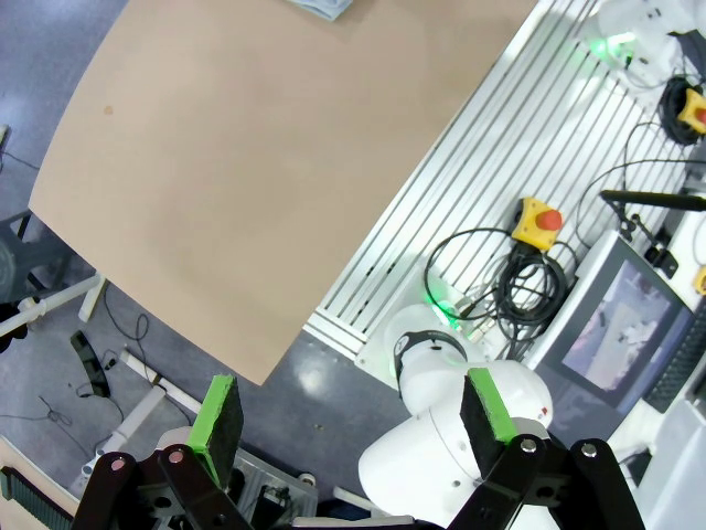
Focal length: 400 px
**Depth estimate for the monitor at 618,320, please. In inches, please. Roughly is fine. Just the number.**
28

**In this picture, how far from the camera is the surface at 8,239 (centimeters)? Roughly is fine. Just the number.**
116

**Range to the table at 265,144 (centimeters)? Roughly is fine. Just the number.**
58

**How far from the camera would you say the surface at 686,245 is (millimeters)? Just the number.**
681

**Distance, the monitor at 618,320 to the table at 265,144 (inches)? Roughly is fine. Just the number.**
30

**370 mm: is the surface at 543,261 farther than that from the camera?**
yes

